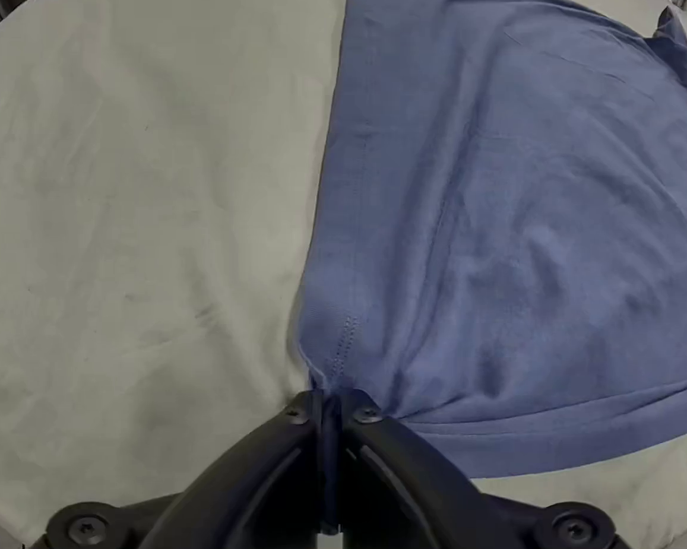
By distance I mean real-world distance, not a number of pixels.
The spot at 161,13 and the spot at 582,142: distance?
Somewhere around 39.1 centimetres.

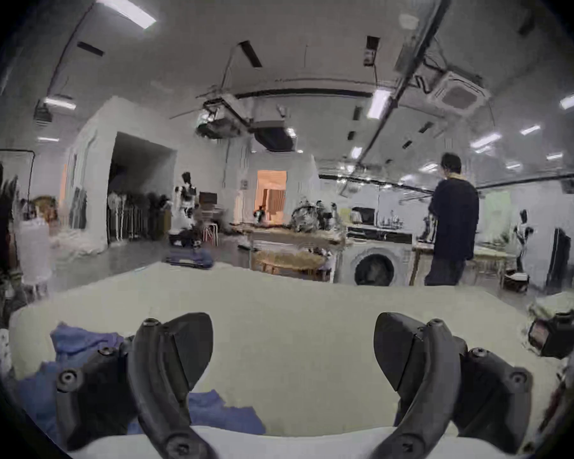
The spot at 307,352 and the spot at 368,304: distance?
Somewhere around 39.9 centimetres.

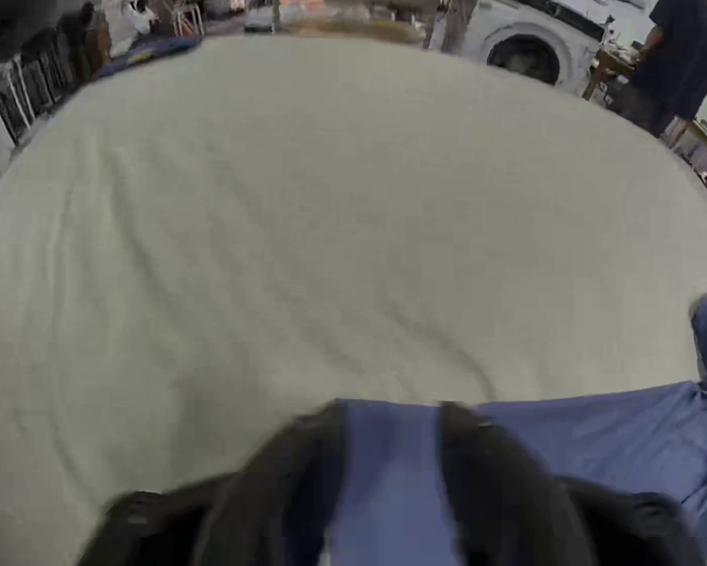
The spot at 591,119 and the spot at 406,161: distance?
Somewhere around 61.3 centimetres.

